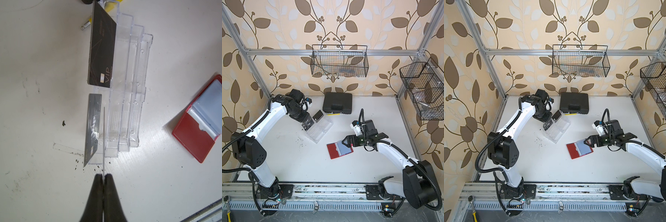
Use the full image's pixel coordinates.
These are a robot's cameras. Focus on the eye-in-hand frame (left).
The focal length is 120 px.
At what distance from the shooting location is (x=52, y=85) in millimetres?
244

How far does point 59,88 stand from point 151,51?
20.1 cm

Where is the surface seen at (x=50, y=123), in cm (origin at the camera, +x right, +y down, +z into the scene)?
(-12.8, 2.4, 25.4)

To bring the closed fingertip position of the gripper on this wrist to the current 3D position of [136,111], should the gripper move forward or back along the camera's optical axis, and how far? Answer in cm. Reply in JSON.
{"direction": "forward", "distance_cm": 17.7}

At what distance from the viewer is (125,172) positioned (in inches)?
11.39

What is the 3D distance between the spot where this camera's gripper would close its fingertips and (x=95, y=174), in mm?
207

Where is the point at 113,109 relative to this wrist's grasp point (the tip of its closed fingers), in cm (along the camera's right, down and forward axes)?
(1.0, -5.4, 17.0)

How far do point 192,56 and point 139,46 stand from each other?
114 mm

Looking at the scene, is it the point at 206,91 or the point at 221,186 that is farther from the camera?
the point at 221,186

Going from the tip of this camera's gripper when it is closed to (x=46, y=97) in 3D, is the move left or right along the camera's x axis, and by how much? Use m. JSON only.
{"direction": "left", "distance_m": 0.126}

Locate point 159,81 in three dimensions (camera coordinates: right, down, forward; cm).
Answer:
(10.2, -6.0, 26.9)

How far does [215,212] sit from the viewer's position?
0.33 meters

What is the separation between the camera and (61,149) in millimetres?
264

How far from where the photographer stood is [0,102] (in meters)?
0.24

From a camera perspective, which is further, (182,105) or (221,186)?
(221,186)

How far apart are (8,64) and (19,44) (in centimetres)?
4.2

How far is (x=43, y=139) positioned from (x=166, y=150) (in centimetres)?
27.3

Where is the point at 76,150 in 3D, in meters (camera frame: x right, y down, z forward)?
(-0.076, 0.082, 0.269)

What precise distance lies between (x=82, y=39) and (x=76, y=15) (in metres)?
0.04

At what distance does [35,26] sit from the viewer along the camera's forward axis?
0.23 m

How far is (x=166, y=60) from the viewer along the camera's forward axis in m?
0.27

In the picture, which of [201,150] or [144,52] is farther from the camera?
[201,150]

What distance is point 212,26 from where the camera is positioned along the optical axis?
0.874 ft

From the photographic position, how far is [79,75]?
24.8 cm

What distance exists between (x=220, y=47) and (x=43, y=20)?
36.3cm

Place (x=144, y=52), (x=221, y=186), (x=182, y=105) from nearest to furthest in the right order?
(x=144, y=52), (x=182, y=105), (x=221, y=186)

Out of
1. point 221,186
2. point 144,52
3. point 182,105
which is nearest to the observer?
point 144,52
